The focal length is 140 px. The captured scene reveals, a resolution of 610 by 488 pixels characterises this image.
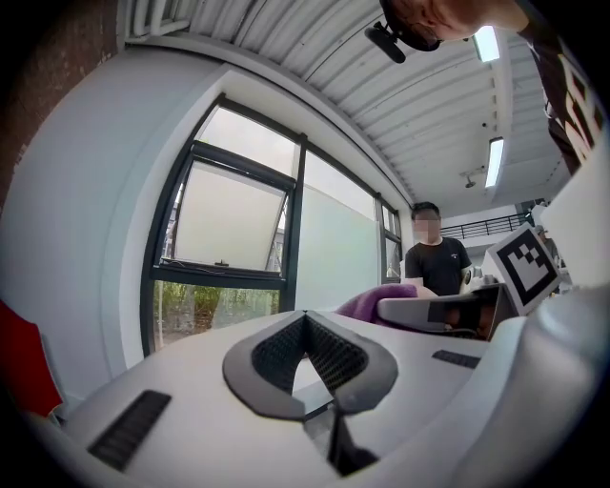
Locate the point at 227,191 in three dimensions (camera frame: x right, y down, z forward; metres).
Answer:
(-0.581, -0.384, 0.992)

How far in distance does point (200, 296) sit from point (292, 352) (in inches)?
36.68

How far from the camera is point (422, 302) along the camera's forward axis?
0.112 metres

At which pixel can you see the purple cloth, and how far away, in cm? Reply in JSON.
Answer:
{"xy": [375, 303], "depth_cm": 14.9}

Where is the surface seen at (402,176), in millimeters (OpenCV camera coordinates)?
(1787, -1166, 2171)

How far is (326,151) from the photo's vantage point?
1547mm

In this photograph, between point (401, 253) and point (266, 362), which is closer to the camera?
point (266, 362)

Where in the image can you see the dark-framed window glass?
(229, 218)

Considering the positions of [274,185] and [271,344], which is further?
[274,185]

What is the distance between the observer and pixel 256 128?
110.1 centimetres

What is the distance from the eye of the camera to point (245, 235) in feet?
3.609

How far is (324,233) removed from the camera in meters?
1.392

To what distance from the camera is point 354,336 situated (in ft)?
0.219

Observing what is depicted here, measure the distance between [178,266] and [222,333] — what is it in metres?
0.798

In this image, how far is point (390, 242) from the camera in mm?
2391

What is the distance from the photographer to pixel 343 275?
1.479 metres

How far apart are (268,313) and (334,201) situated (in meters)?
1.278

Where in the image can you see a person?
(436, 268)

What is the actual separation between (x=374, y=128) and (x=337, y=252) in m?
1.611

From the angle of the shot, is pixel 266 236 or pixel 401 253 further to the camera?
pixel 401 253
